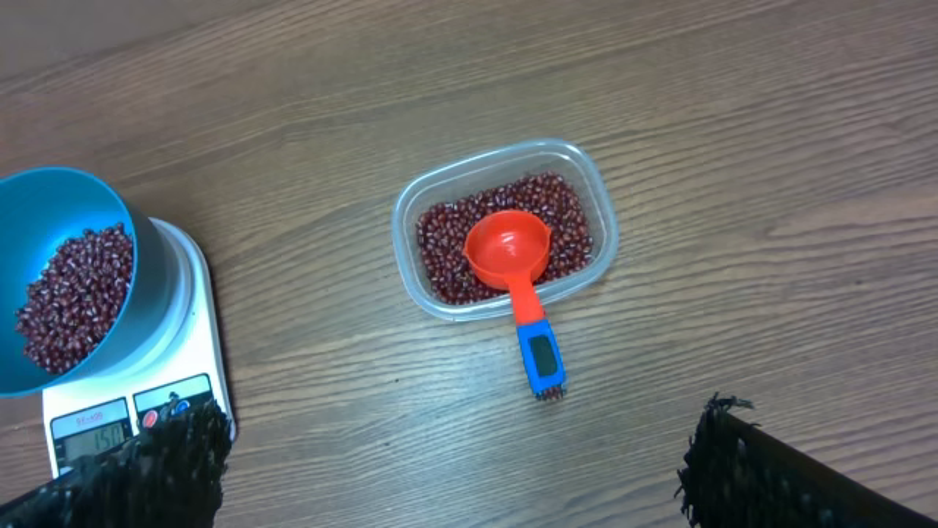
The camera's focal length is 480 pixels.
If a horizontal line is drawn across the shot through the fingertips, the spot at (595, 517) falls below it.
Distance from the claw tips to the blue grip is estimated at 20.6cm.
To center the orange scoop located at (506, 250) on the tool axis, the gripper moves 3.1cm right and 7.9cm down.
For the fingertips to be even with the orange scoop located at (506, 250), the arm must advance 27.9cm.
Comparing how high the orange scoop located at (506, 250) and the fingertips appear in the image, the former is higher.
